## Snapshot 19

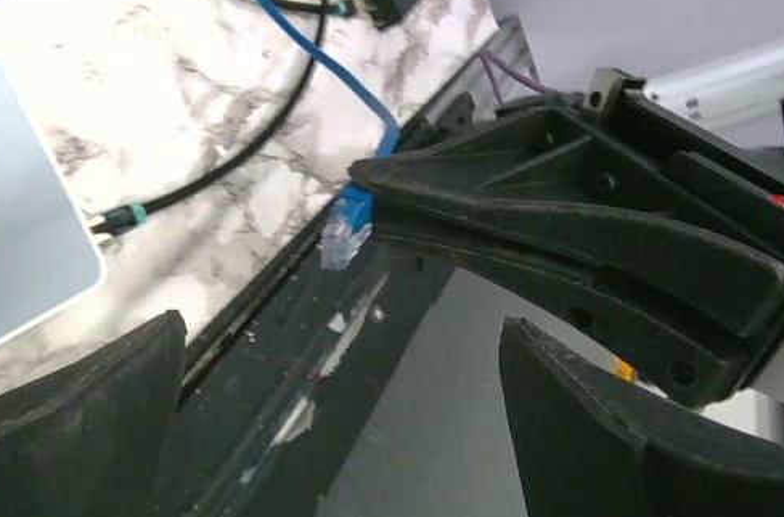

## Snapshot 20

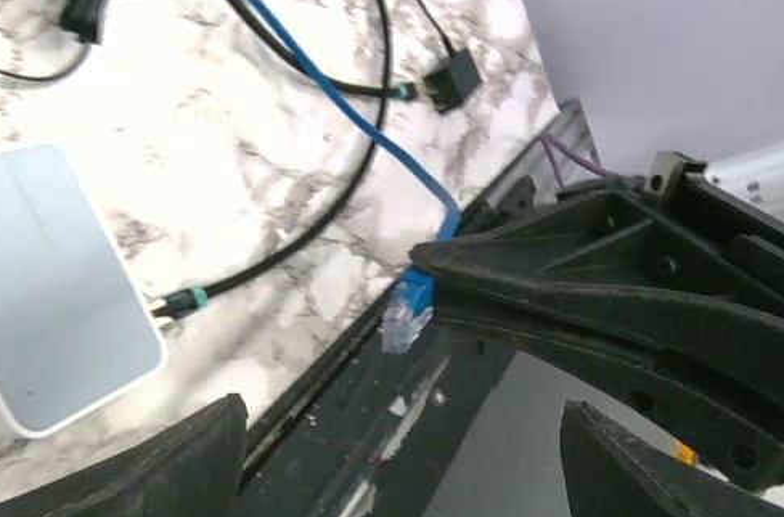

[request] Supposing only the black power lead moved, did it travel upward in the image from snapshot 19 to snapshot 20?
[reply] no
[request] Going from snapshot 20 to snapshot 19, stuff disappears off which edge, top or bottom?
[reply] top
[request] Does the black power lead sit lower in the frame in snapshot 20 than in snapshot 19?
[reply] yes
